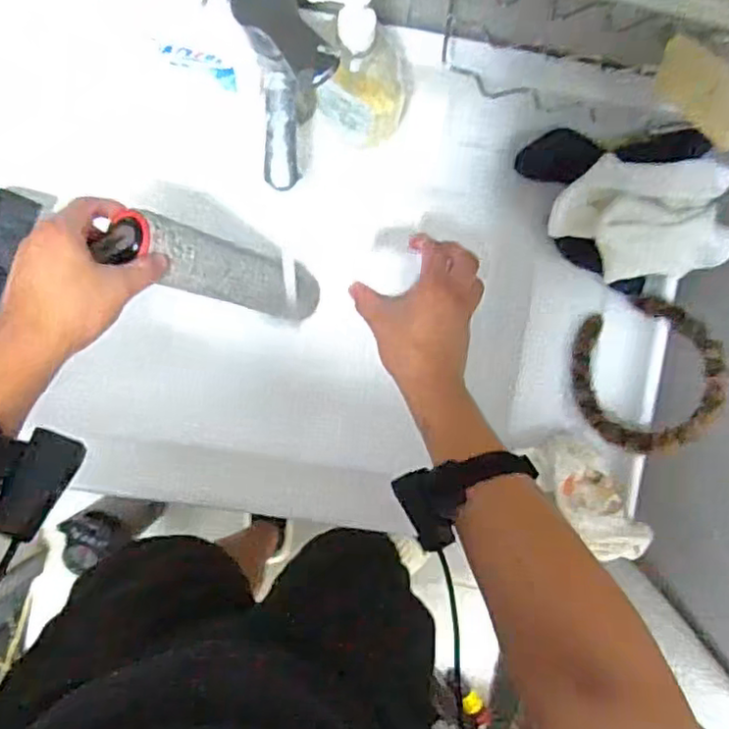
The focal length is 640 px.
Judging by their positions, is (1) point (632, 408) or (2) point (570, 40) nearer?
(2) point (570, 40)

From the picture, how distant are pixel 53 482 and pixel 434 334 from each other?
309 mm

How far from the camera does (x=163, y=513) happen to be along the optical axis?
1285mm

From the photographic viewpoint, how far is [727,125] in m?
0.513

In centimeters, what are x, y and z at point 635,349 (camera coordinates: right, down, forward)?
(27.4, -1.4, 63.9)

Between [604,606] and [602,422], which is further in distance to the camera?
[602,422]

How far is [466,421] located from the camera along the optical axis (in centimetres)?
50.4

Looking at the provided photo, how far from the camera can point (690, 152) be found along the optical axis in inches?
23.92

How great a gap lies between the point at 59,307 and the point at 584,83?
1.493 ft

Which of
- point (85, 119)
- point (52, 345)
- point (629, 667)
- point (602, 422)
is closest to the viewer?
point (629, 667)

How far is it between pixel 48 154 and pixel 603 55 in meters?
0.554

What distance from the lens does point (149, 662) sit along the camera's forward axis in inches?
17.86

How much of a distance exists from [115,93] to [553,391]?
1.868ft

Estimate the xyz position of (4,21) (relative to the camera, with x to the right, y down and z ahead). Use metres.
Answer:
(-0.348, -0.330, 0.659)

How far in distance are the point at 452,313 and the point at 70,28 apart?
0.495 meters

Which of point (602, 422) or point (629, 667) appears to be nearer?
point (629, 667)

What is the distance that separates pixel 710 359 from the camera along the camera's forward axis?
60.3 centimetres

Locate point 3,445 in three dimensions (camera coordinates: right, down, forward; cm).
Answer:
(-22.4, 5.2, 40.1)

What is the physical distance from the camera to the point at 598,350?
0.656 metres

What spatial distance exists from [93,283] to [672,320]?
520mm

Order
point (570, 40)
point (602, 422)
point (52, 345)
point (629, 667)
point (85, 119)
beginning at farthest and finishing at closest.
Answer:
point (85, 119), point (602, 422), point (570, 40), point (52, 345), point (629, 667)

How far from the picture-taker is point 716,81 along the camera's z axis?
1.659 feet

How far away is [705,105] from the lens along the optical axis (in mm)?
516
